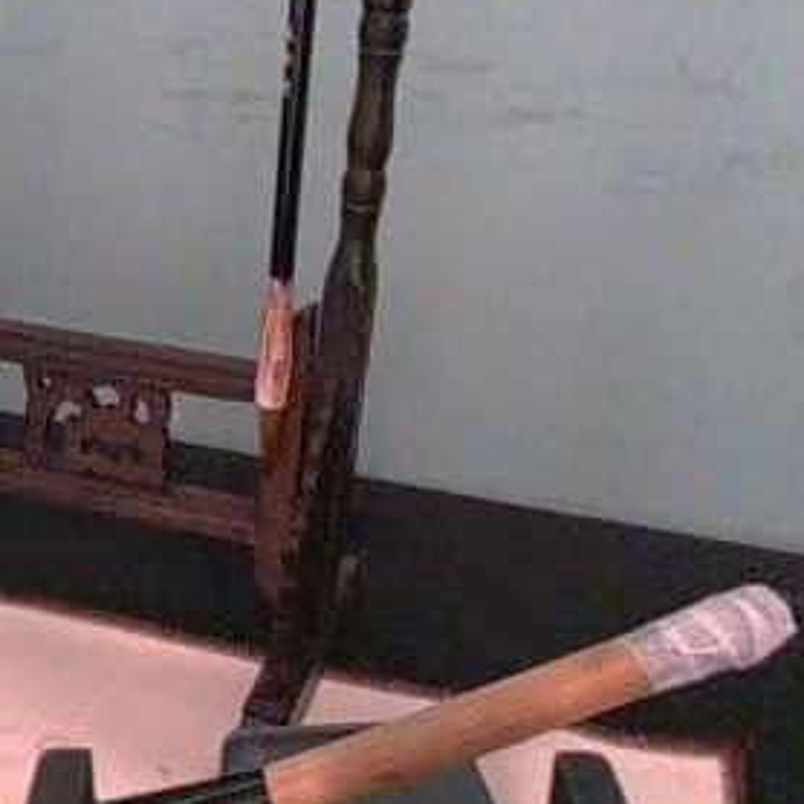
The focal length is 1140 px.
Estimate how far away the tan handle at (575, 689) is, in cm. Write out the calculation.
Physical size ≈ 11.5 cm
Opposite edges: (272, 803), (789, 609)
Size in pixels = √((789 - 272)² + (803 - 609)²) = 552 px
Distance from the camera = focal length · physical size / size in pixels = 1140 · 11.5 / 552 = 23.8 cm
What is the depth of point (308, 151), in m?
0.478
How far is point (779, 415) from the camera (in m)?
0.463
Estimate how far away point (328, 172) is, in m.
0.479
